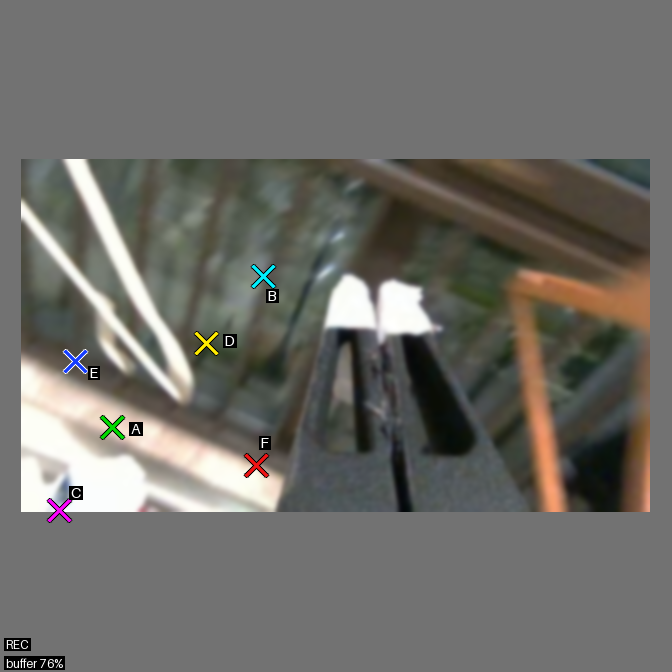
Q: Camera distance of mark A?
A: about 115.2 centimeters
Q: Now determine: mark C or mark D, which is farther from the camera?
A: mark D
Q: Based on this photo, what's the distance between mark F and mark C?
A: about 41.3 centimeters
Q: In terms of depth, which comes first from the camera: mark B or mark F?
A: mark B
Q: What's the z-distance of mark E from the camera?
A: about 122.0 centimeters
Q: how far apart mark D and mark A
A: about 29.9 centimeters
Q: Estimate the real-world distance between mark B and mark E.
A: about 59.5 centimeters
